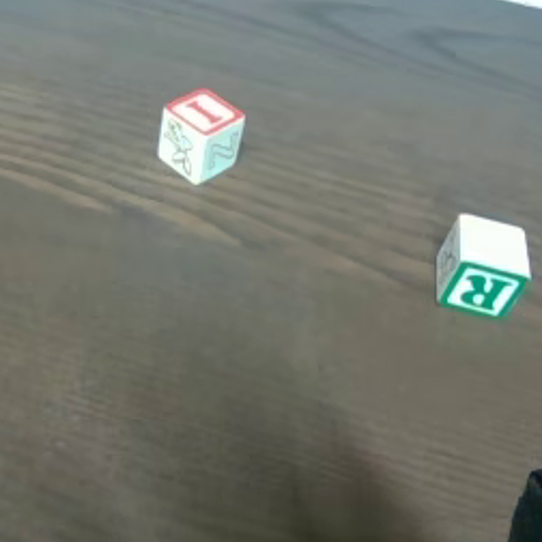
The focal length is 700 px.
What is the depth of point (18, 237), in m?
0.307
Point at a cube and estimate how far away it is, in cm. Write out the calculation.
Pixel: (203, 123)
Opposite edges: (164, 108), (233, 160)
Size in pixels = sqrt((233 - 164)^2 + (160 - 108)^2) = 86 px
Actual size ≈ 4.3 cm
Distance = focal length * actual size / size in pixels = 700 * 4.3 / 86 = 35.0 cm
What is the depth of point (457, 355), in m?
0.293
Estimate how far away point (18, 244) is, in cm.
30.5
